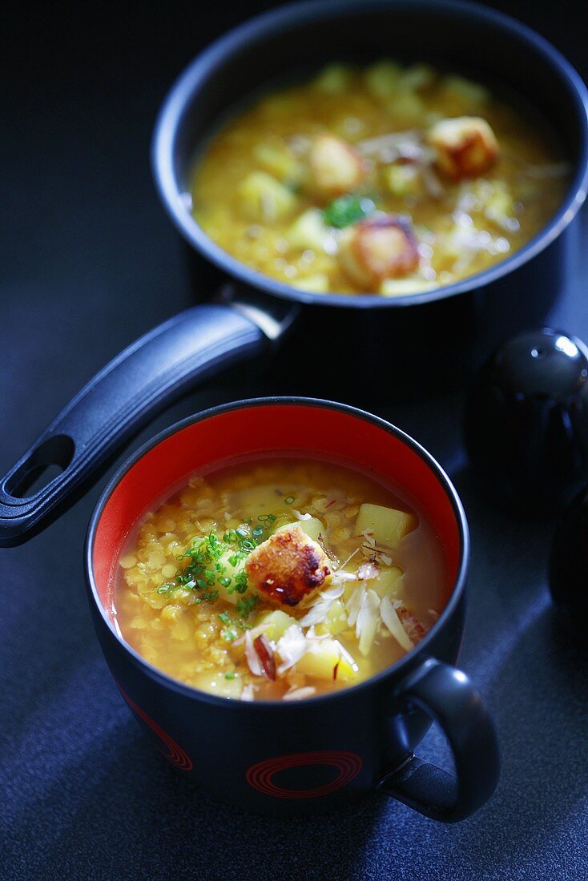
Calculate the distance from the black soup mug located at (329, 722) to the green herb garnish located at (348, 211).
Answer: Approximately 264 mm.
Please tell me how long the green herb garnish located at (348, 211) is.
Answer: Best guess, 20 mm.
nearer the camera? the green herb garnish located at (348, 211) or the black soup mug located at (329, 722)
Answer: Looks like the black soup mug.
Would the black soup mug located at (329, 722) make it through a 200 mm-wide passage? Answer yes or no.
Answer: yes
